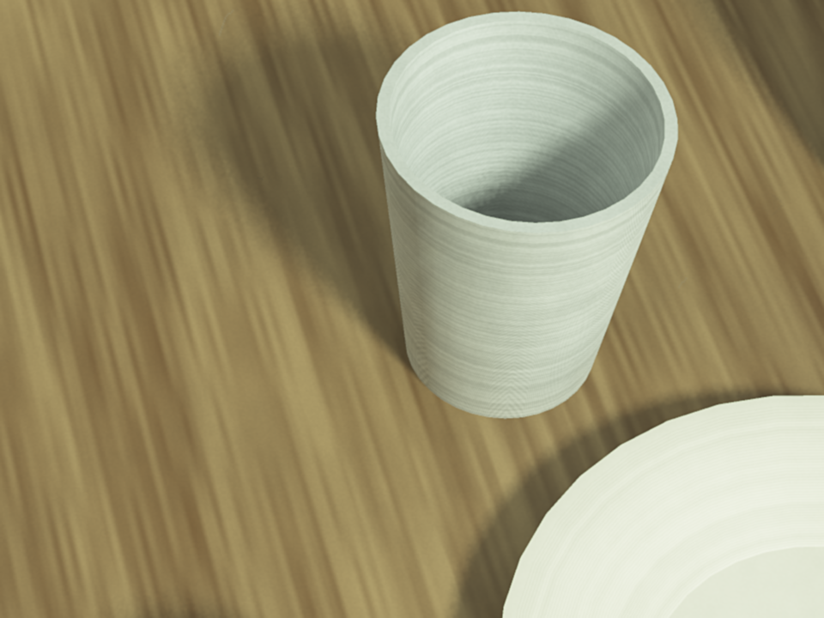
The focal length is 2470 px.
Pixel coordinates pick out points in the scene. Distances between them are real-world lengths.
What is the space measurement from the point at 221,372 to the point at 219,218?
53mm

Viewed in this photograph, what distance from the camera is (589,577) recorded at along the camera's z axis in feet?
1.94

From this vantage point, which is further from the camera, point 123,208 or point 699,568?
point 123,208

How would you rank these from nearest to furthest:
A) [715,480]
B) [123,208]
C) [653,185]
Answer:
[653,185]
[715,480]
[123,208]

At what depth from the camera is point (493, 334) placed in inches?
23.63

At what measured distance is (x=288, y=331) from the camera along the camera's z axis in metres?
0.65

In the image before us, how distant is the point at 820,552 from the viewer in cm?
60.8

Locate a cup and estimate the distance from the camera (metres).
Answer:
(520, 158), 0.634 metres

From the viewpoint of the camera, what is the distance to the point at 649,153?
23.50 inches

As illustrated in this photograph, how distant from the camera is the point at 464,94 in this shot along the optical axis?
61.6cm

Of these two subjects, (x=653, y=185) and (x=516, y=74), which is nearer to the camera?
(x=653, y=185)

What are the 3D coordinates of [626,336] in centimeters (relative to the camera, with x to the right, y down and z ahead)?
(5.7, 0.7, 65.3)

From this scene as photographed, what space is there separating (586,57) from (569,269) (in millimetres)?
60

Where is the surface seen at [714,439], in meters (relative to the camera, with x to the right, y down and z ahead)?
(0.075, 0.032, 0.613)

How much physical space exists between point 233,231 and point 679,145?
5.10 inches

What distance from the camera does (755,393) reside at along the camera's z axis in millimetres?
644

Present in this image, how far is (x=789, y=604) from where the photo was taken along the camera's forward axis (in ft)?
1.96
